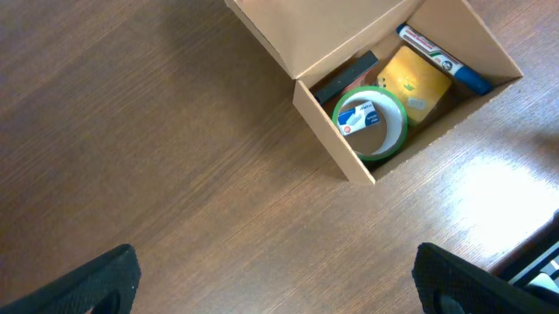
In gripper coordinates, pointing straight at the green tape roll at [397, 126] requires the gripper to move down.
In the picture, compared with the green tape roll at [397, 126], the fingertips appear lower.
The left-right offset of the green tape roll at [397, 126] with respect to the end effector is 0.143 m right.
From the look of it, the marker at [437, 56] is 0.349 m from the camera.
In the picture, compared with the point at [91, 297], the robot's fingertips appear higher.
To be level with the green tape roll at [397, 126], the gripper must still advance 0.256 m.
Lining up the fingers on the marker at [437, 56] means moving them 0.194 m right and 0.032 m up.
